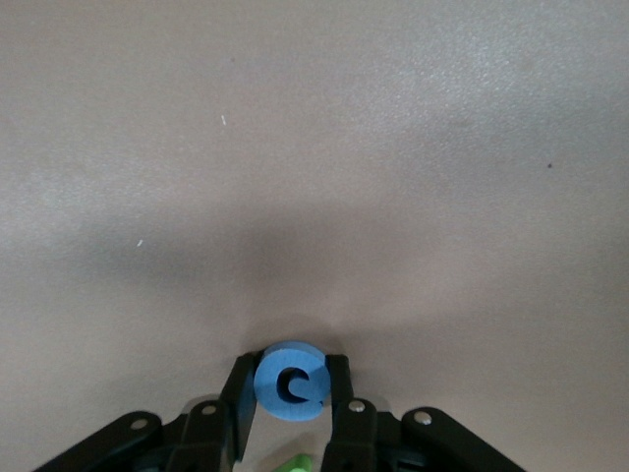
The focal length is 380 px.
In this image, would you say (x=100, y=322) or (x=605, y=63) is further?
(x=100, y=322)

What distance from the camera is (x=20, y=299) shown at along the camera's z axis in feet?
0.52

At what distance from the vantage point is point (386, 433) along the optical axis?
0.11 m

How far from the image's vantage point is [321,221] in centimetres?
14.8

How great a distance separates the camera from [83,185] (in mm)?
149

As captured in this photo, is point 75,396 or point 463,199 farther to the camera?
point 75,396

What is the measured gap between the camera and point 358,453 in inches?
3.48

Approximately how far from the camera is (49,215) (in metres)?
0.15

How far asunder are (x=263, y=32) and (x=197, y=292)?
10.3 cm

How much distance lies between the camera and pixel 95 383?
0.16 m

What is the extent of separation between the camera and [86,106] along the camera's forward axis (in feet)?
0.47

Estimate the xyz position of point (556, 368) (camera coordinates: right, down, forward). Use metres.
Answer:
(0.098, 0.053, 0.154)

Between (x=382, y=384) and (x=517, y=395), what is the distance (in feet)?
0.18

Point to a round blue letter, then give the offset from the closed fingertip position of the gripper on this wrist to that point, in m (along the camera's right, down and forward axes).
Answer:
(290,382), offset (0.001, -0.003, -0.015)

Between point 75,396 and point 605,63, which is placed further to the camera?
point 75,396

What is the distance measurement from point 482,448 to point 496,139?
104mm

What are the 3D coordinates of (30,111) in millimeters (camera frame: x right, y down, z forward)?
(-110, -49, 146)

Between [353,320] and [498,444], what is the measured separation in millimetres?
84
